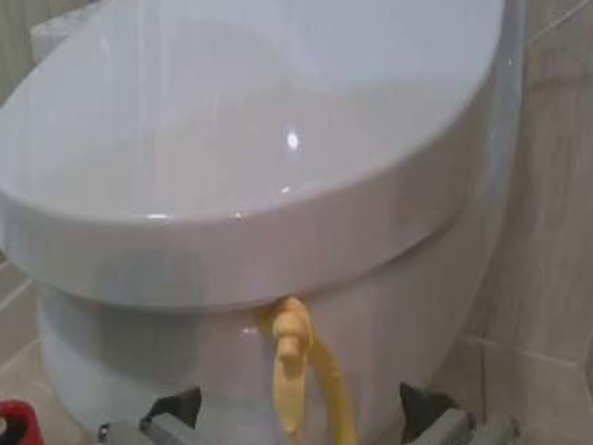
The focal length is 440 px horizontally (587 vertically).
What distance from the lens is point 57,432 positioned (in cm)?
66.0

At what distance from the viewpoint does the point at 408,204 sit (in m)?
0.234

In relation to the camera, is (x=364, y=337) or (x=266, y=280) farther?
(x=364, y=337)

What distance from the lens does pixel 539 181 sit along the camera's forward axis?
31.18 inches

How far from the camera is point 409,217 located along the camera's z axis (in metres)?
0.237

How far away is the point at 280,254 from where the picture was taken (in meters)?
0.194

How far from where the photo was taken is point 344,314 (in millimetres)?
226

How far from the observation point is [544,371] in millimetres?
820

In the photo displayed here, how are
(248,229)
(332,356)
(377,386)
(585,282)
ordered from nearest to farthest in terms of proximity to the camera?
(248,229)
(332,356)
(377,386)
(585,282)

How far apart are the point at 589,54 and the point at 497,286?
0.328 m

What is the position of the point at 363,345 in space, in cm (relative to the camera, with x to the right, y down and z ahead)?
(3.7, 5.0, 23.8)

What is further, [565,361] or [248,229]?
[565,361]

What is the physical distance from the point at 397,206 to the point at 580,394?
0.752 meters

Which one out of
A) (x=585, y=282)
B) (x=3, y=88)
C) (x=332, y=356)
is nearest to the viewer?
(x=332, y=356)

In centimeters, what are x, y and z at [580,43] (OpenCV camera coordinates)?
(46.3, -21.7, 74.0)

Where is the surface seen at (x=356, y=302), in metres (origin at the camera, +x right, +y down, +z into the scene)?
(0.032, 0.031, 0.230)

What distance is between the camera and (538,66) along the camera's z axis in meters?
0.766

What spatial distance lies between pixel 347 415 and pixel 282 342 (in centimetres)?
6.2

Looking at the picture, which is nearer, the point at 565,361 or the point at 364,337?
the point at 364,337

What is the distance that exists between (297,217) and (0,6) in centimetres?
91.7

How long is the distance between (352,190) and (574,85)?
0.715 m

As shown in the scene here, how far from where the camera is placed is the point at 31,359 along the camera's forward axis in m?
0.781

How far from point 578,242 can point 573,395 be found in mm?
205
